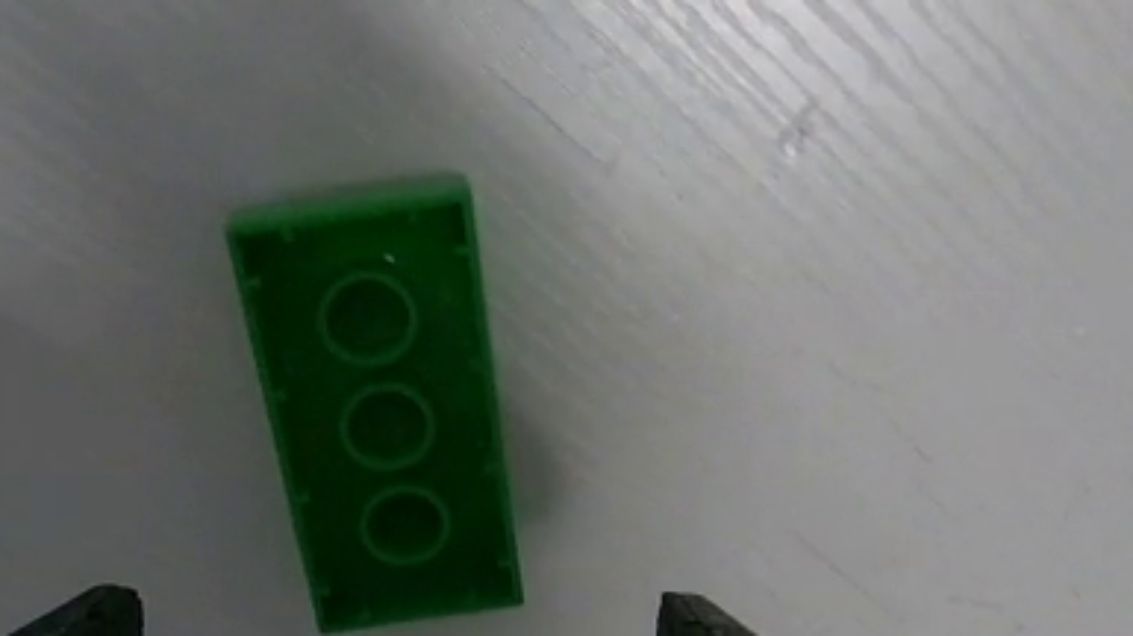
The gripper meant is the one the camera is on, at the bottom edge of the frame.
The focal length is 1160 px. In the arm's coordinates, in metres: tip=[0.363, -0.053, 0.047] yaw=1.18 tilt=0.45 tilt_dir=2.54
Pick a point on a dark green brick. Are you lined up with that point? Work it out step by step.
Dark green brick: at (375, 404)
Spot straight below the gripper: (383, 533)
Error right in the picture ≈ -0.001 m
Error up in the picture ≈ 0.020 m
Picture right, in the arm's axes = (cos(yaw), sin(yaw)) = (cos(1.18), sin(1.18)) = (0.381, 0.925)
Picture up, in the arm's axes = (-sin(yaw), cos(yaw)) = (-0.925, 0.381)
Move = error right · picture right + error up · picture up = -0.001 · (0.381, 0.925) + 0.020 · (-0.925, 0.381) = (-0.019, 0.007) m
Goal = tip + move = (0.363, -0.053) + (-0.019, 0.007) = (0.344, -0.046) m
Distance to move = √((-0.019)² + 0.007²) = 0.02025 m
Lined up (within 0.02 m)? 0.02025 ≥ 0.02, so no
